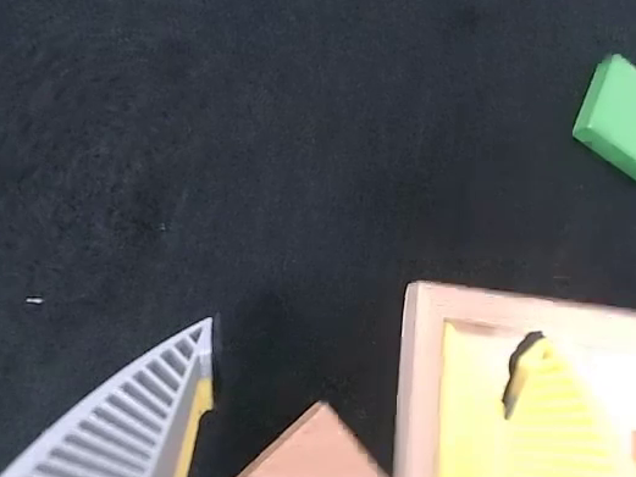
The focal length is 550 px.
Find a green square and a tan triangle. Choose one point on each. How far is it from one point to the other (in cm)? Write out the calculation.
Green square: at (614, 115), depth ≈ 20.0 cm
Tan triangle: at (315, 460), depth ≈ 16.0 cm
Gap across the image ≈ 15.6 cm
Depth gap = 20.0 − 16.0 = 4.0 cm
Distance = √(gap across the image² + depth gap²) = √(15.6² + 4.0²) = 16.1 cm
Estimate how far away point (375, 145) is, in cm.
18.4
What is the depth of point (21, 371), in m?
0.15
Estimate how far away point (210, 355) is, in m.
0.12
